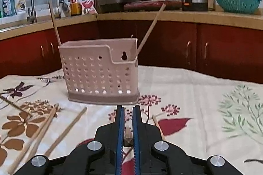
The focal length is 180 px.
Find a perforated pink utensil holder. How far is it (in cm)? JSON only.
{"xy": [99, 74], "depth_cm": 40.8}
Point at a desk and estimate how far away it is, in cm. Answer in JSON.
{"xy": [215, 112], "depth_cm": 35.7}
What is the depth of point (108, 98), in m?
0.426
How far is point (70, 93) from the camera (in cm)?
45.3
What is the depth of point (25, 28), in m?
0.859
